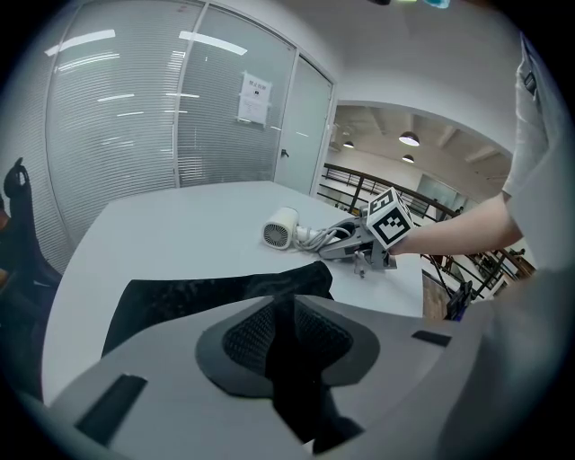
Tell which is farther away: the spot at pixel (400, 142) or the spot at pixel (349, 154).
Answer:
The spot at pixel (349, 154).
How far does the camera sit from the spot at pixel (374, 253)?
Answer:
About 0.24 m.
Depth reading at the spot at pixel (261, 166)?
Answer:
About 1.37 m.
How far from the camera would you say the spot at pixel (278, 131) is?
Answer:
About 1.29 m.
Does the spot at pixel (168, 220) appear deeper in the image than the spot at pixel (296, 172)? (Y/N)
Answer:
N.
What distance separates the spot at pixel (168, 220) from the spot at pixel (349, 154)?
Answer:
About 5.79 m.
